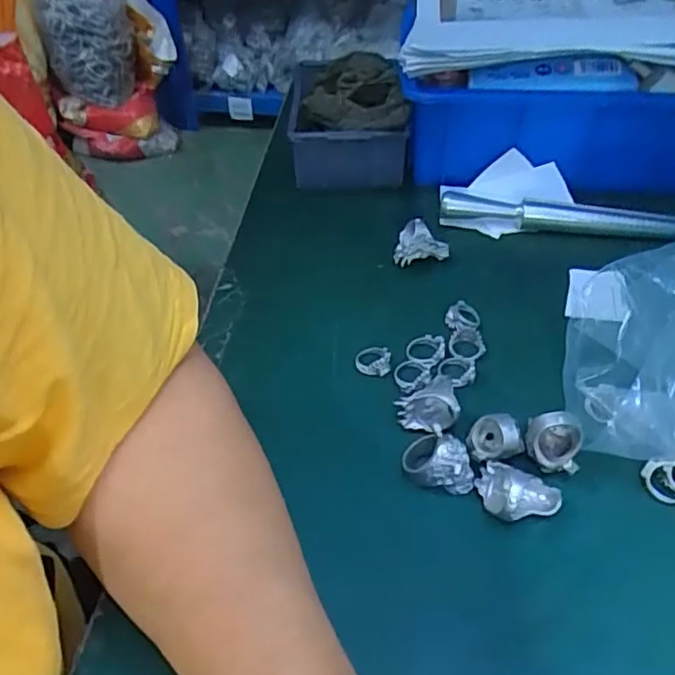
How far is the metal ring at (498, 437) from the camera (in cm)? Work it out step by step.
Edge pixels: (466, 441), (523, 442)
True size ≈ 3.0 cm
Size in pixels = √((523 − 466)² + (442 − 441)²) = 57 px
Focal length ≈ 630 px
Distance = focal length × true size / size in pixels = 630 × 3.0 / 57 = 33.2 cm
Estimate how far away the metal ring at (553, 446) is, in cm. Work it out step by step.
Edge pixels: (553, 411), (553, 472)
True size ≈ 3.1 cm
Size in pixels = 472 − 411 = 61 px
Distance = focal length × true size / size in pixels = 630 × 3.1 / 61 = 32.0 cm
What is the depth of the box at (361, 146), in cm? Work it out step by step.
Edge pixels: (330, 64), (330, 190)
True size ≈ 10.7 cm
Size in pixels = 190 − 64 = 126 px
Distance = focal length × true size / size in pixels = 630 × 10.7 / 126 = 53.5 cm
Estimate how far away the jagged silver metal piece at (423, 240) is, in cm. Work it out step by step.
Edge pixels: (394, 249), (449, 249)
True size ≈ 3.9 cm
Size in pixels = 449 − 394 = 55 px
Distance = focal length × true size / size in pixels = 630 × 3.9 / 55 = 44.7 cm
